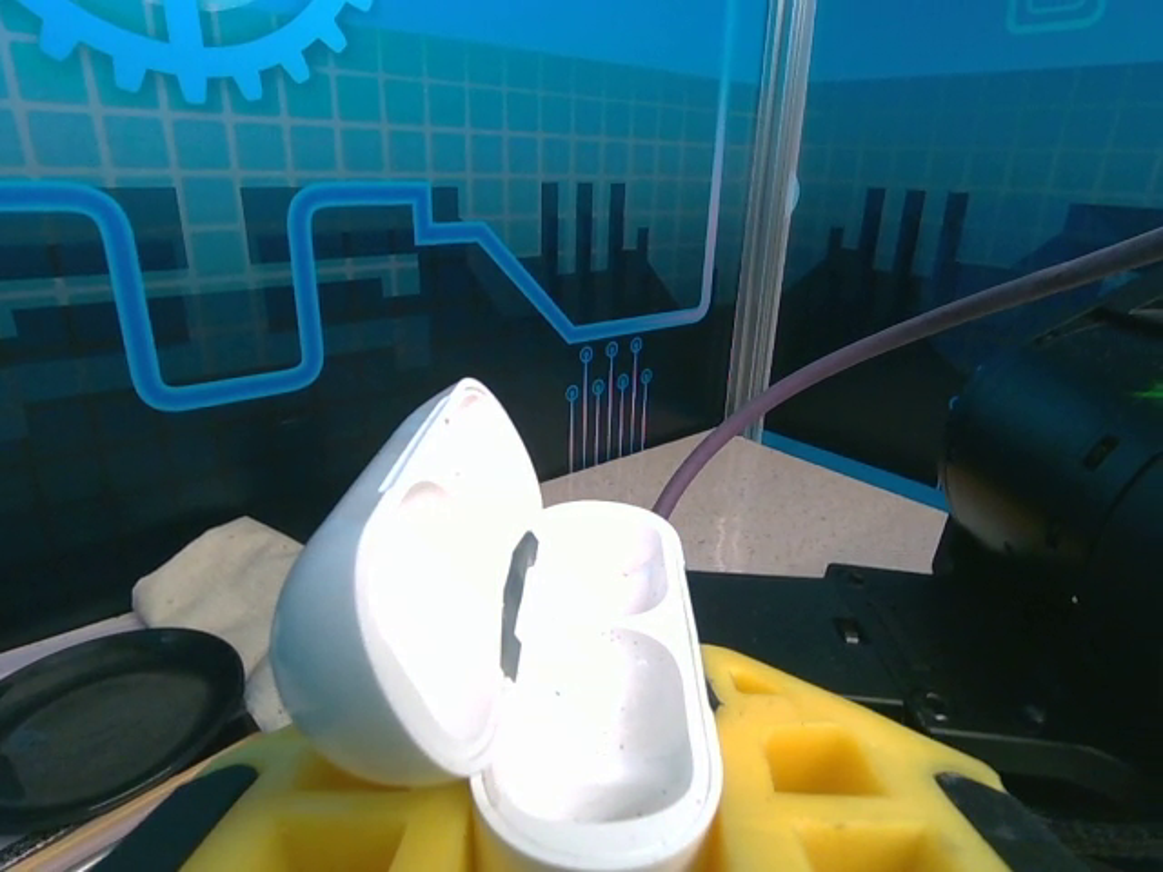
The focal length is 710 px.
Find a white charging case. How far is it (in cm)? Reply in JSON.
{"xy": [478, 634], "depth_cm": 6.4}
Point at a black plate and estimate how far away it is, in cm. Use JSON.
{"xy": [115, 713], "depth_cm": 39.4}
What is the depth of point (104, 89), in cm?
42.2
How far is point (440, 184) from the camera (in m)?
0.582
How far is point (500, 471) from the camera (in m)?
0.087
